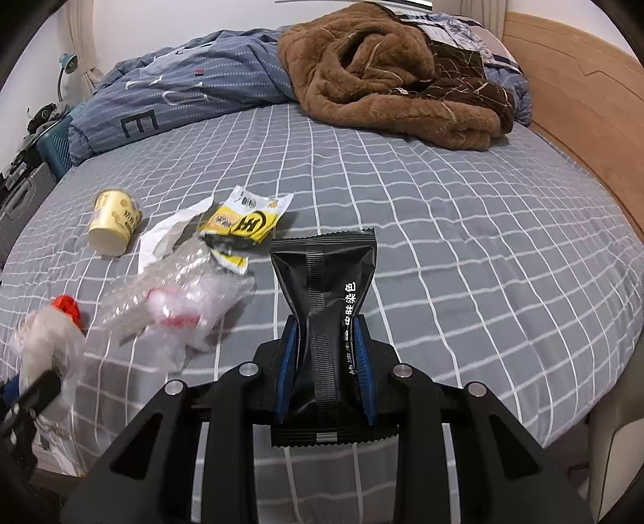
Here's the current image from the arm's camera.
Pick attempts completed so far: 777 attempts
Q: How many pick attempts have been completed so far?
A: So far, 777 attempts have been completed.
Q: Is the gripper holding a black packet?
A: Yes, a black packet is held between the gripper's jaws.
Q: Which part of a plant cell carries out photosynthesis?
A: Photosynthesis takes place in the chloroplasts.
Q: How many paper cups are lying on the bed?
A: There is one paper cup on the bed.
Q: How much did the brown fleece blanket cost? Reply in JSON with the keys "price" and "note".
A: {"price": null, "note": "The photo doesn't show what the blanket cost, so I can't tell."}
Q: Is the spot at pixel (137, 286) less than 30 cm from the camera? (yes/no)
A: Yes.
Q: How far does the rumpled blue duvet at (181, 93) sit from the bed at (462, 225) in centimetres?
A: The segment joining the bed at (462, 225) and the rumpled blue duvet at (181, 93) has a length of 82.6 cm.
